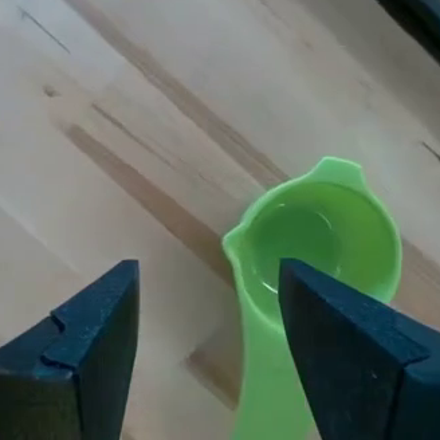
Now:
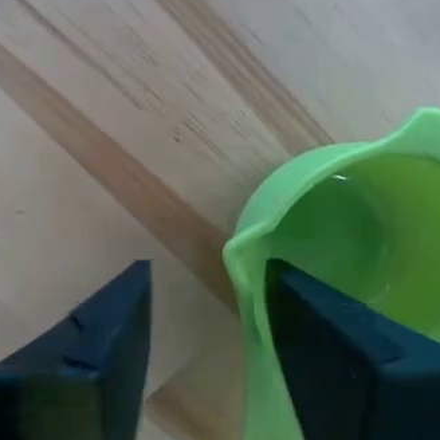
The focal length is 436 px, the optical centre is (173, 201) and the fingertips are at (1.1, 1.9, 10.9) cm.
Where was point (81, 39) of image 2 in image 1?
[139, 134]
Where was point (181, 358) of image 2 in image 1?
[206, 329]
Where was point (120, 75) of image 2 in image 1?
[160, 151]
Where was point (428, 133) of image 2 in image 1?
[329, 171]
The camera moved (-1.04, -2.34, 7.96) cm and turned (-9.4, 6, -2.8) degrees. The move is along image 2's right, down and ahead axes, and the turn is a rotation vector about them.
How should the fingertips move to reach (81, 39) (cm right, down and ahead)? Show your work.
Match in image 1: (139, 134)
Lens distortion: small, but the parallax is too slight for a reliable depth
Depth ≈ 11.0 cm
Right of the camera = (x - centre x) * depth / focal length = (81 - 173) * 11.0 / 436 = -2.3 cm
Down from the camera = (y - centre y) * depth / focal length = (39 - 201) * 11.0 / 436 = -4.1 cm
Offset = (right, down, depth) - fingertips = (-2.3, -4.1, 11.0) - (1.1, 1.9, 10.9) = (-3.4, -6.0, 0.1) cm
Is that point where the fingertips would close? no
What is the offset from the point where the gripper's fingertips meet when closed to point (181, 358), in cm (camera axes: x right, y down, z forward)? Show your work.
Match in image 1: (206, 329)
Lens distortion: small
Corrected for the turn = (206, 329) rotated by (9.4, -6, 2.8) degrees = (155, 254)
Disparity in y = 254 - 358 = -104 px
Pixels from centre = 254 - 201 = 53 px
Depth = (focal length * move down - pixels from centre * move ahead) / disparity = (436 * (-2.34) - 53 * 7.96) / (-104) = (-1020.24 - 421.88) / (-104) = -1442.12 / (-104) = 13.9 cm
Right of the camera = (x - centre x) * depth / focal length = (181 - 173) * 13.9 / 436 = 0.3 cm
Down from the camera = (y - centre y) * depth / focal length = (358 - 201) * 13.9 / 436 = 5.0 cm
Offset = (right, down, depth) - fingertips = (0.3, 5.0, 13.9) - (1.1, 1.9, 10.9) = (-0.8, 3.1, 3.0) cm
Is that point where the fingertips would close? no
